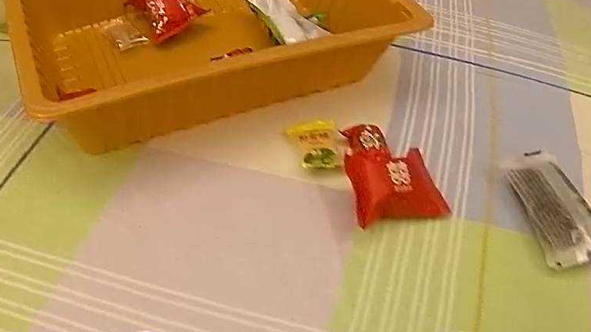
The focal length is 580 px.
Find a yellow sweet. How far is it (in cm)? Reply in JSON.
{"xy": [316, 146], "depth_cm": 36.2}
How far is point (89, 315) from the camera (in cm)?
28.4
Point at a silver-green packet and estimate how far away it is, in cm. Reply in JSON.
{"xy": [285, 19], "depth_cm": 43.6}
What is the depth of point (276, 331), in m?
0.289
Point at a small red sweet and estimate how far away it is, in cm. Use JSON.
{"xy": [364, 139], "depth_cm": 36.2}
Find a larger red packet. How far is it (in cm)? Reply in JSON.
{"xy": [394, 187], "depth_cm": 32.6}
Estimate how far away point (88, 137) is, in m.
0.336
